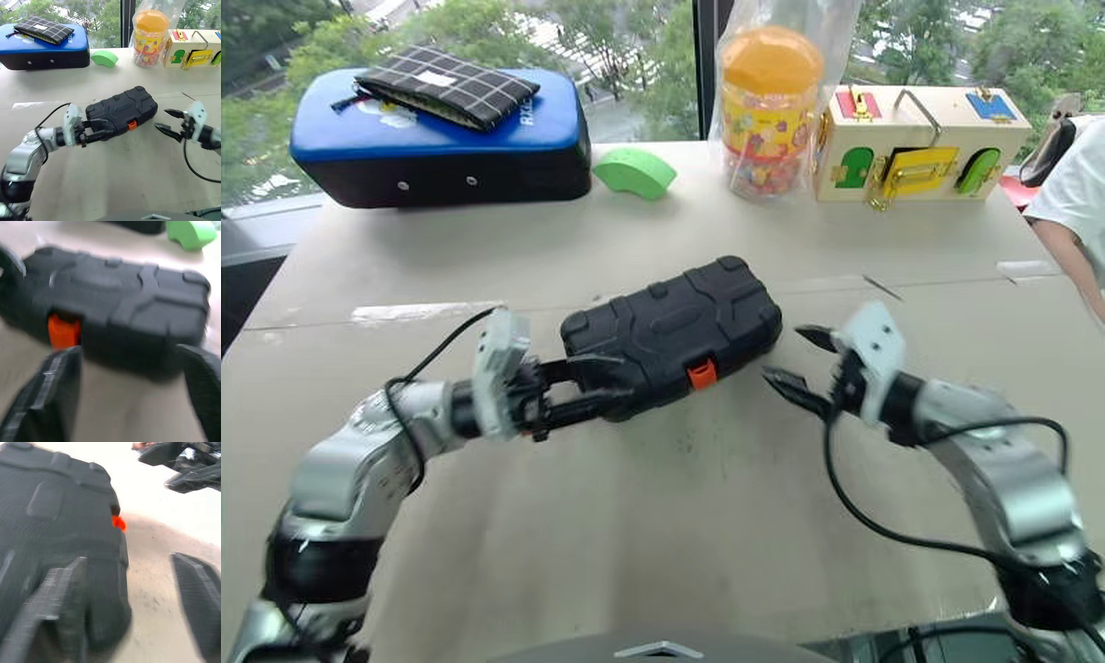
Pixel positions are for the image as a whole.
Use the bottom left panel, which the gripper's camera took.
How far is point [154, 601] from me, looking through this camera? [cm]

roughly 17.7 centimeters

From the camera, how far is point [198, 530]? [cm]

roughly 34.3 centimeters

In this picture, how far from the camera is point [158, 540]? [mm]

roughly 266 millimeters

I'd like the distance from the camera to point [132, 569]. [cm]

roughly 19.8 centimeters

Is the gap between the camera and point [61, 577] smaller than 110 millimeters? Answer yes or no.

yes

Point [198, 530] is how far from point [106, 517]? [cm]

roughly 24.0 centimeters

